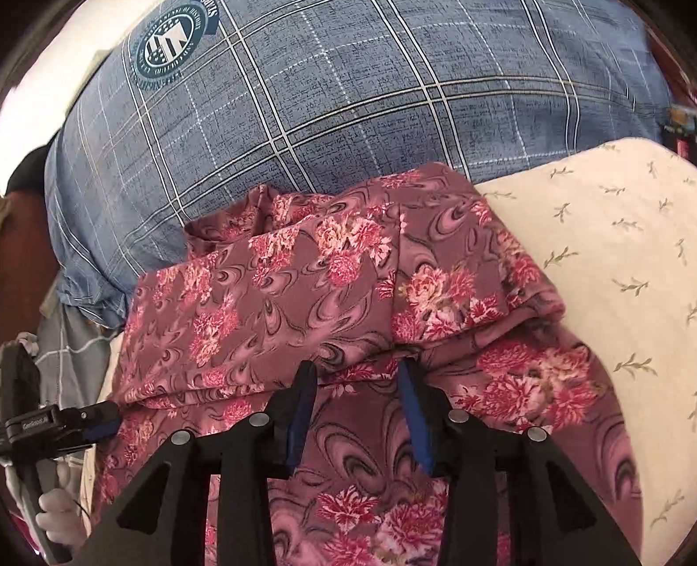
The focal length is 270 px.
(1) What's the range from the camera to the surface at (130,320)?
Solution: About 10.1 inches
(2) Measure how much further back the surface at (223,166) is relative to the surface at (481,413).
Solution: About 6.3 inches
(3) Pick the farther one: the surface at (286,279) or the surface at (366,379).
Solution: The surface at (286,279)
(4) Which is nearer to us in this shot, the surface at (288,89) or the surface at (171,251)?
Solution: The surface at (288,89)
(5) How distant is the surface at (286,279) from the surface at (171,251)?
Solution: About 8.8 inches
(6) How much distance lies between the surface at (481,413) and the surface at (366,379), point to point?
Solution: About 2.1 inches
